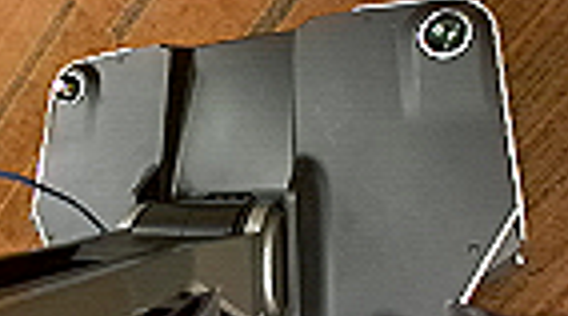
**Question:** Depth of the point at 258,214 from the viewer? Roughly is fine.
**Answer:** 35 cm

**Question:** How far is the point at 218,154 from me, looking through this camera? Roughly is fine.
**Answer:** 50 cm

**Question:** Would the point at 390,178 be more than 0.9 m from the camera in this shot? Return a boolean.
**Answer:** false

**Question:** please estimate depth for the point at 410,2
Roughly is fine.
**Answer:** 42 cm

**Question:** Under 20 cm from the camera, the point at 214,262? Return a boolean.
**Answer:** false

